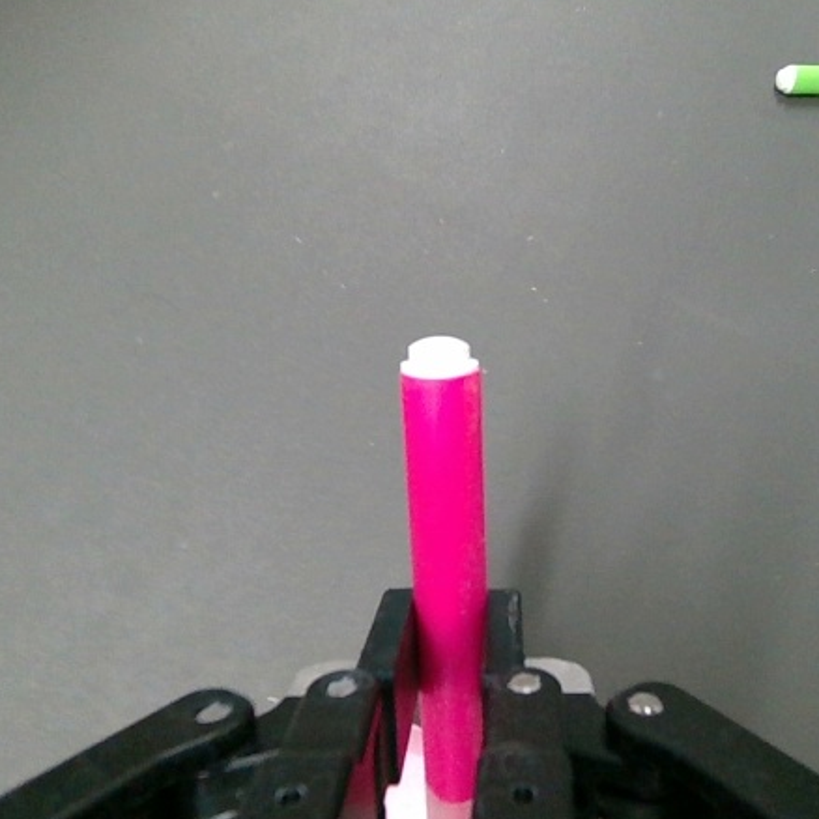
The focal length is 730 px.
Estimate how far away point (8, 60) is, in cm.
34.4
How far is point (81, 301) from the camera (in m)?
0.31
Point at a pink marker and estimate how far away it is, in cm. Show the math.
Position in the image: (442, 374)
Opposite edges: (415, 586), (485, 582)
Size in pixels = √((485 - 415)² + (586 - 582)²) = 70 px
Physical size ≈ 1.4 cm
Depth = focal length × physical size / size in pixels = 730 × 1.4 / 70 = 14.6 cm
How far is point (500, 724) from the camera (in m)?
0.11
